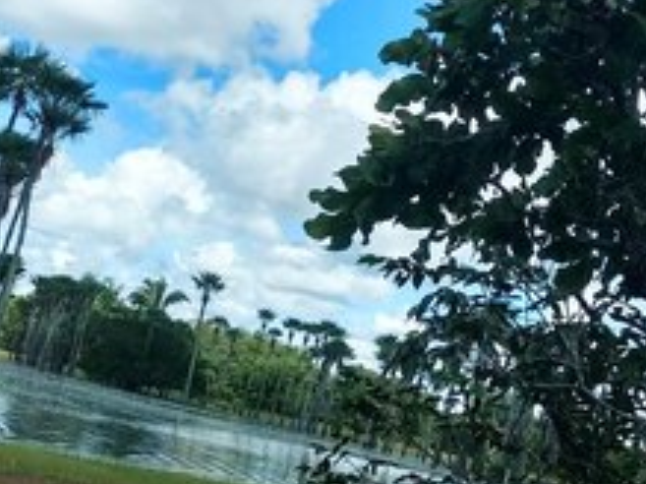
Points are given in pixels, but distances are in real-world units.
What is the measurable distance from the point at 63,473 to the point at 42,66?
183 ft

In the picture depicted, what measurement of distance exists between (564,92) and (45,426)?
140ft

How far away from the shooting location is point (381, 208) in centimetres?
880

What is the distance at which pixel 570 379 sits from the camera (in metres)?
7.82

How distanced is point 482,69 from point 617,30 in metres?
0.95

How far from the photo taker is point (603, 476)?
7.50 metres

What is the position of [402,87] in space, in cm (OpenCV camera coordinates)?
(54, -105, 830)

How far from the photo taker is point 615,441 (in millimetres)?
7572

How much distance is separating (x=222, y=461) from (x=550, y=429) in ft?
140

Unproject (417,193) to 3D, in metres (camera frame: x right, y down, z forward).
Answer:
(0.67, -0.35, 8.81)

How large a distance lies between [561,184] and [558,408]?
1533mm

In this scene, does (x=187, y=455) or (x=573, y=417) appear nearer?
(x=573, y=417)

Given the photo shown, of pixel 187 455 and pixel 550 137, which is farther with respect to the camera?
pixel 187 455

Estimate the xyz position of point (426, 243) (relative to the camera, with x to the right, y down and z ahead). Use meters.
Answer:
(0.73, 0.01, 8.72)

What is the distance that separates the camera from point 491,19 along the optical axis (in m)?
7.85

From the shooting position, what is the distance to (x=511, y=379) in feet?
24.9

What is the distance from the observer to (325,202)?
8790 millimetres

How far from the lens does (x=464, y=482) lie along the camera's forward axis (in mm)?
8136

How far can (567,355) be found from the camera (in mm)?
7729

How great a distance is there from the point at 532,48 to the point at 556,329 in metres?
1.81
